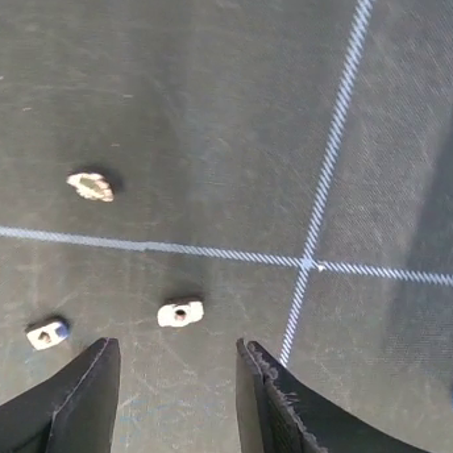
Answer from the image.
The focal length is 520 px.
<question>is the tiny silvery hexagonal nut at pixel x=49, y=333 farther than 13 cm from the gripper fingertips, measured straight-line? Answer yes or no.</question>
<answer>no</answer>
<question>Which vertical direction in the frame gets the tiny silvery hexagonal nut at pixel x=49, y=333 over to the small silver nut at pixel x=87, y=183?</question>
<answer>up</answer>
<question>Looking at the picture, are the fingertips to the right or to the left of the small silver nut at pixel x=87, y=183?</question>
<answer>right</answer>
